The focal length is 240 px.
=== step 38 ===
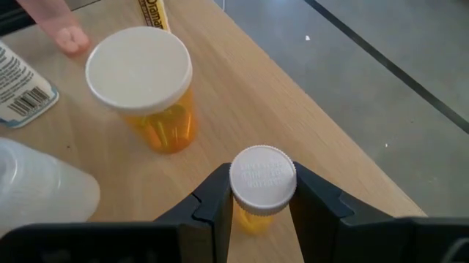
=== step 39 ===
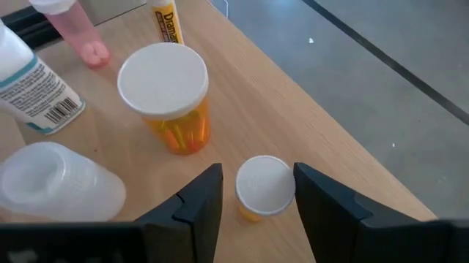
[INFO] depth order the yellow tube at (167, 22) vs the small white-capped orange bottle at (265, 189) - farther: yellow tube
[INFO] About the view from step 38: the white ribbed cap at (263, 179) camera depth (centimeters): 8.9
